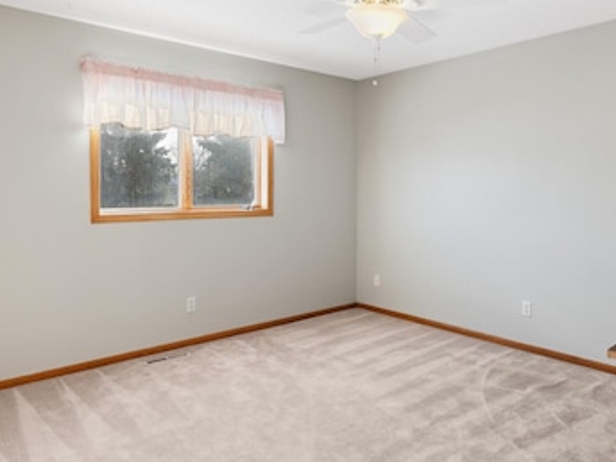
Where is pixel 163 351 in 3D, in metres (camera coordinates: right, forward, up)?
(-1.09, 4.16, -0.93)

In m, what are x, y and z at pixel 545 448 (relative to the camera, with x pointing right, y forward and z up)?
(1.18, 2.43, -1.07)

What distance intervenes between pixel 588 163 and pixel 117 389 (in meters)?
3.53

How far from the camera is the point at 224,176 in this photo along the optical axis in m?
4.55

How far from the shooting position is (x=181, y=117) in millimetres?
4050

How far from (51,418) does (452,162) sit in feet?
11.2

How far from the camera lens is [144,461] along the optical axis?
258 centimetres

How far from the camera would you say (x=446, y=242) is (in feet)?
14.6

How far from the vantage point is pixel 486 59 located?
3.99 m

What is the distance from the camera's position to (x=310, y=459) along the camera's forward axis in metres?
2.50

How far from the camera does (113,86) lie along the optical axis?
3745mm

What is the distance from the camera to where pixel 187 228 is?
425 cm

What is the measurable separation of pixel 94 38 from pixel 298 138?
188 centimetres

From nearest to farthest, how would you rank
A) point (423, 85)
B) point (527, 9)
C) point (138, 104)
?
1. point (527, 9)
2. point (138, 104)
3. point (423, 85)

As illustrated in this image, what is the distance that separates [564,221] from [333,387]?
2.06 meters

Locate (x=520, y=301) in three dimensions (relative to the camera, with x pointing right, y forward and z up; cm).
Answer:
(171, 389, -56)

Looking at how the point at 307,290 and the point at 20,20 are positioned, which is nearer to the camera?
the point at 20,20

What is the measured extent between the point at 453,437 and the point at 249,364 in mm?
1684

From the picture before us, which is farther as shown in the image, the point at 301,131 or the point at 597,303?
the point at 301,131

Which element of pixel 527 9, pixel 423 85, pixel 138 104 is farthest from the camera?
pixel 423 85

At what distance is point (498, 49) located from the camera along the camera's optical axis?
390 cm

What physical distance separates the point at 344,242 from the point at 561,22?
9.60 feet

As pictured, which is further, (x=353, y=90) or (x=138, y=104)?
(x=353, y=90)
